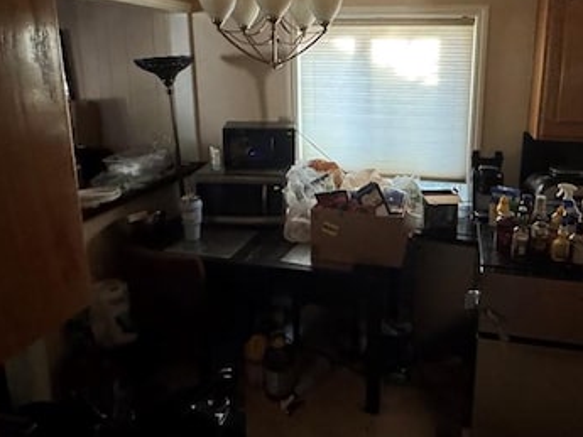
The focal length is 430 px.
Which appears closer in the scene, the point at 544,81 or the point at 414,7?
the point at 544,81

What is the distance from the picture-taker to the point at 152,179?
268 centimetres

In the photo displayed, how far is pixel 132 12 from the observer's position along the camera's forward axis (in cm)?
266

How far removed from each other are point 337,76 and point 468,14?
0.89m

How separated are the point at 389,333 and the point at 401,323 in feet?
0.49

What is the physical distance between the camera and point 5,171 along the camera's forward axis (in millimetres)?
504

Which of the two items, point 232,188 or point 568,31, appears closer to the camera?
point 568,31

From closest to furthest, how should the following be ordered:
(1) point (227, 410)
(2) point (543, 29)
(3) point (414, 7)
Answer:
(1) point (227, 410)
(2) point (543, 29)
(3) point (414, 7)

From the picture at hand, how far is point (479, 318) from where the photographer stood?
1669mm

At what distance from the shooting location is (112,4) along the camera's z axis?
264 centimetres

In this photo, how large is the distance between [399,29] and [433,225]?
120 cm

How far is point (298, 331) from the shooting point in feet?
8.43

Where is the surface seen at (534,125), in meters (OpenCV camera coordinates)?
(1.28, -0.48, 2.00)

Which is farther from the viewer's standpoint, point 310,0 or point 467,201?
point 467,201

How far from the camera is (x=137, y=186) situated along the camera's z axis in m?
2.58

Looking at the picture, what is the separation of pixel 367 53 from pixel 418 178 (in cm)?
86

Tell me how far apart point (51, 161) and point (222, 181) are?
187 centimetres

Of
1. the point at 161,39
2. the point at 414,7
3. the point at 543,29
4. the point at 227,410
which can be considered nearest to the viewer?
the point at 227,410

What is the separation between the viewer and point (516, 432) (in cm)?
178

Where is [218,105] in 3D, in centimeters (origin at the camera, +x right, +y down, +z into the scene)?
(-45, -76, 282)

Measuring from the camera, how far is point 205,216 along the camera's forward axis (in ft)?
8.30

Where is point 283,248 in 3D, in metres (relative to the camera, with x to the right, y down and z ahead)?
(-0.02, 0.13, 2.23)

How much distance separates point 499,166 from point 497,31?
2.55 feet
